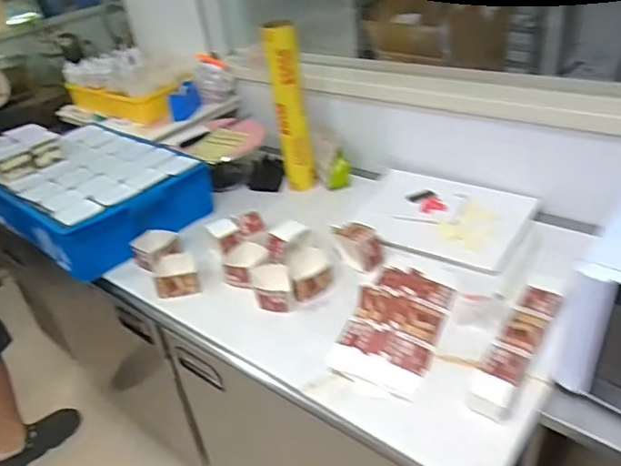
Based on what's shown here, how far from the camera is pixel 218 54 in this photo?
1764mm

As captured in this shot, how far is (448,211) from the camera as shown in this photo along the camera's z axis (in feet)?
4.34

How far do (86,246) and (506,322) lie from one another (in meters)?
0.95

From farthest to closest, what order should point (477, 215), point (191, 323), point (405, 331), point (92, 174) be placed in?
point (92, 174), point (477, 215), point (191, 323), point (405, 331)

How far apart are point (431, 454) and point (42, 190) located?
1144mm

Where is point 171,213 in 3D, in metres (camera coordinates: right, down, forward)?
(-0.375, -0.053, 1.414)

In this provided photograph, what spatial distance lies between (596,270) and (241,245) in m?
0.74

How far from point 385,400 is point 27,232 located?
1.01 meters

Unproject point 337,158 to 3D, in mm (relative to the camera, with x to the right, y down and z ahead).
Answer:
(77, -208, 1475)

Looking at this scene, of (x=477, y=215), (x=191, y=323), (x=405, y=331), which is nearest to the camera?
(x=405, y=331)

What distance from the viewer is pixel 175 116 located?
170.0cm

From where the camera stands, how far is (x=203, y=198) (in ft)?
4.77

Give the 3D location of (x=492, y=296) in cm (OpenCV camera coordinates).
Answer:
(35.8, 12.4, 103.1)

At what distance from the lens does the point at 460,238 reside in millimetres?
1231

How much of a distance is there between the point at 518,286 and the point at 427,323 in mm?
204

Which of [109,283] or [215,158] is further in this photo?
[215,158]

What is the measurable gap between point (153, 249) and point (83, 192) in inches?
9.32

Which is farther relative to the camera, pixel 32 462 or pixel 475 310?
pixel 32 462

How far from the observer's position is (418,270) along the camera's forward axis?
1.12 meters

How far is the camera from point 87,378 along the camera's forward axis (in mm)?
2061

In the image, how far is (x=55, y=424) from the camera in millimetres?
1923

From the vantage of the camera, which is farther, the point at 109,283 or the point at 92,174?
the point at 92,174

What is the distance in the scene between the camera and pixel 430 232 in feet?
4.13
